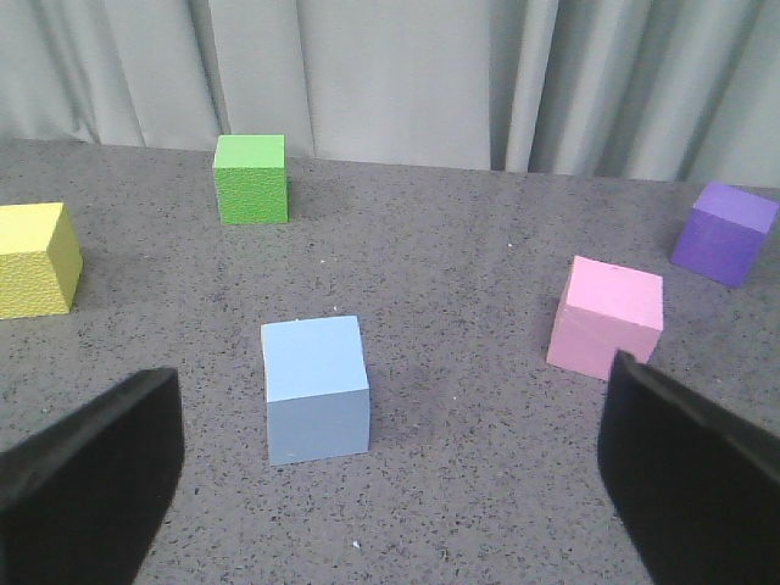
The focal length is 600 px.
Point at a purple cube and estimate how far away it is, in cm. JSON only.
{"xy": [724, 234], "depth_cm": 50.4}
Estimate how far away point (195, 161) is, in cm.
63.7
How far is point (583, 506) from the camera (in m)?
0.353
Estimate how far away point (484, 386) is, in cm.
41.9
